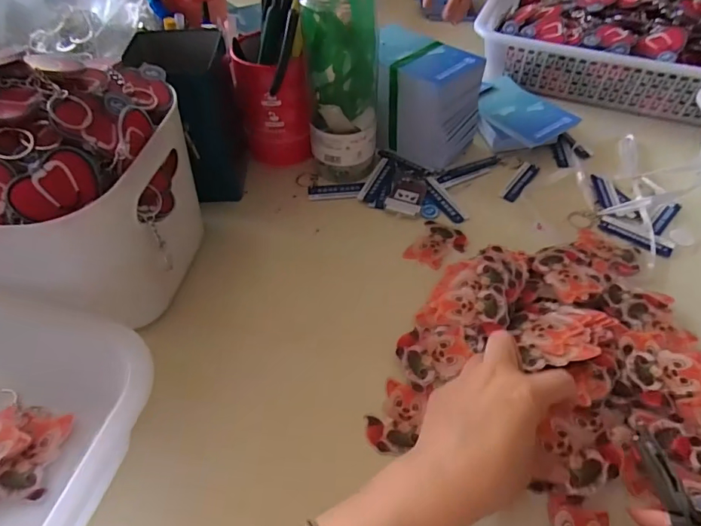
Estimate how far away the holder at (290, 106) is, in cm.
52.0
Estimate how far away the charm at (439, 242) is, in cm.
46.1
